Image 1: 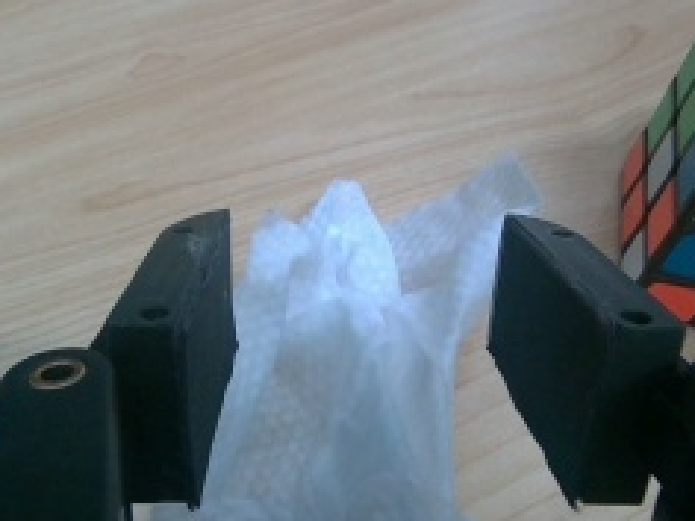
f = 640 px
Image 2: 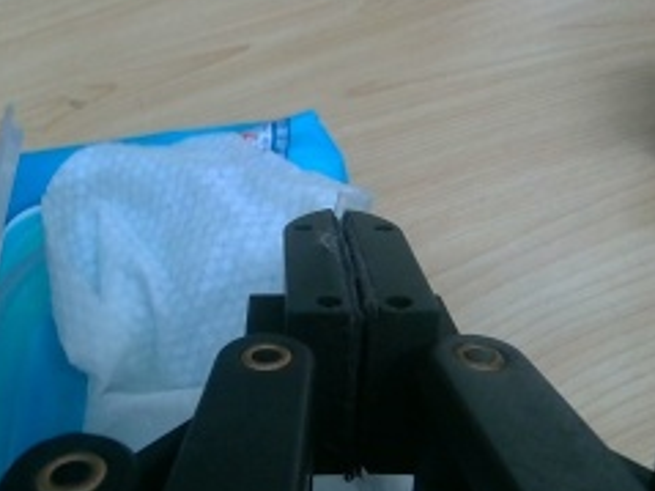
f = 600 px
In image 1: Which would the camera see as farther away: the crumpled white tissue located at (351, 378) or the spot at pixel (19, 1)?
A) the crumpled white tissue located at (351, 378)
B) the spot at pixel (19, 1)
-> B
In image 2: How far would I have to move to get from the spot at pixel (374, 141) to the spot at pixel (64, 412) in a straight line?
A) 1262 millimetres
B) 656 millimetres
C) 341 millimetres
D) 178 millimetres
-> D
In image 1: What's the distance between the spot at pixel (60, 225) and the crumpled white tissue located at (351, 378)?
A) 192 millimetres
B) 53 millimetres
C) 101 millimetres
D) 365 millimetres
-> C
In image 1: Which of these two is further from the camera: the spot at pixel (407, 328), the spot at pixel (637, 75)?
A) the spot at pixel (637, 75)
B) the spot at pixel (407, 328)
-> A
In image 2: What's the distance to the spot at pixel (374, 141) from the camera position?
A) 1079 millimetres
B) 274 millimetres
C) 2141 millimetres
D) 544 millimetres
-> B
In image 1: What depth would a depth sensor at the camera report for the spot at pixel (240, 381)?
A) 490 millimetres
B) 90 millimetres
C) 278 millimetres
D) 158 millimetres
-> D
